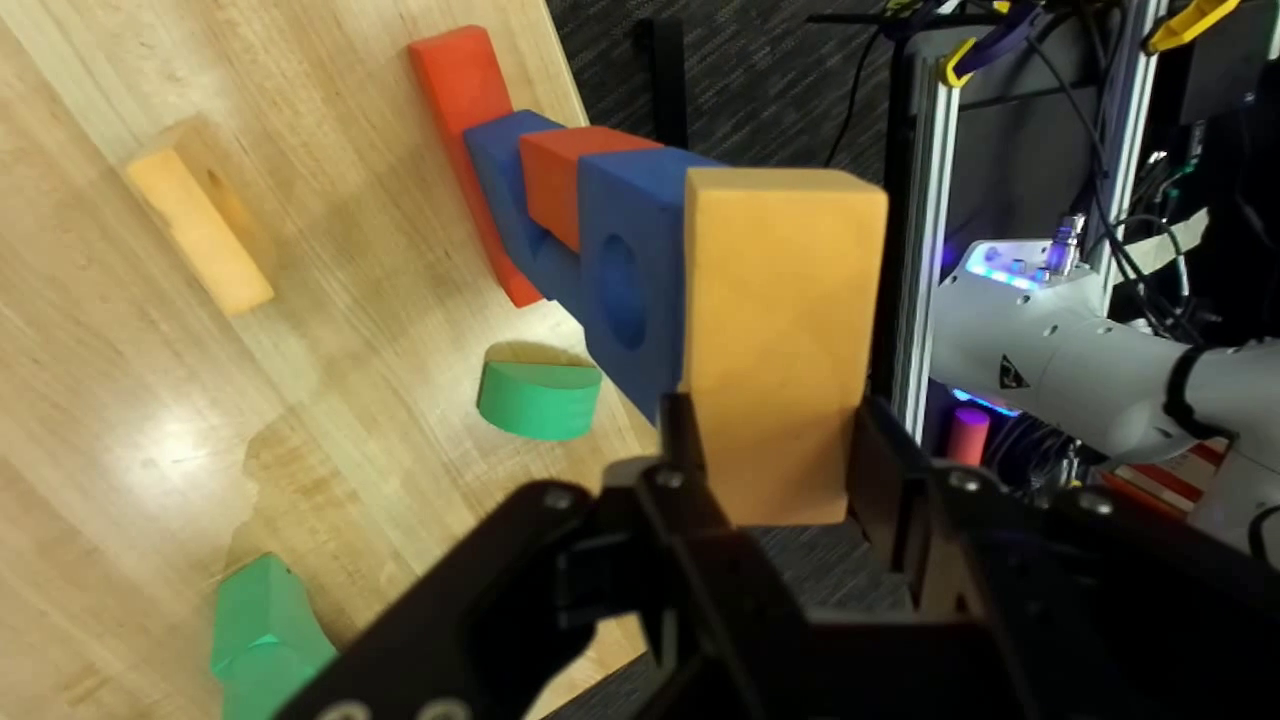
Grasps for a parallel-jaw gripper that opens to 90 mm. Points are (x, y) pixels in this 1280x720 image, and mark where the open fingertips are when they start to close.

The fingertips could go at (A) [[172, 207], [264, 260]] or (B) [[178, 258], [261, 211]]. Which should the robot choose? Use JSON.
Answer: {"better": "B", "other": "too_narrow"}

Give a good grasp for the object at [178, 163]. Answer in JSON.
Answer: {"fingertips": [[162, 241], [254, 198]]}

